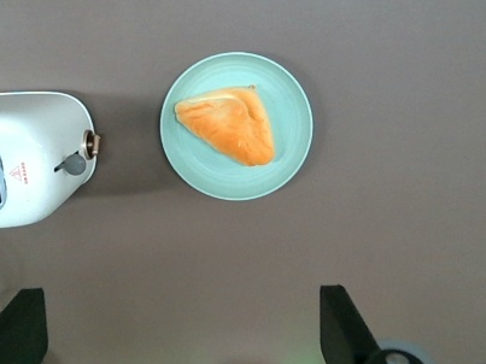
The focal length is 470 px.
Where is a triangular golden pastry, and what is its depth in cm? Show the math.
Pixel: (226, 124)
Edges: (199, 138), (269, 120)
Apparent size = sqrt((269 - 199)^2 + (138 - 120)^2) = 72 px
True size ≈ 9.4 cm
Distance = focal length * true size / apparent size = 470 * 9.4 / 72 = 61.4 cm
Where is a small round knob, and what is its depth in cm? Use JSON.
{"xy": [92, 142], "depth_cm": 60.5}
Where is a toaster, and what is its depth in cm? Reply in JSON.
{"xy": [39, 146], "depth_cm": 48.7}
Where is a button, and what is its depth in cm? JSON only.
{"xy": [75, 163], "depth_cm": 51.1}
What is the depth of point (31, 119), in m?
0.50
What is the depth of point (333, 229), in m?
0.66
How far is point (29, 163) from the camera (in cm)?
48.5
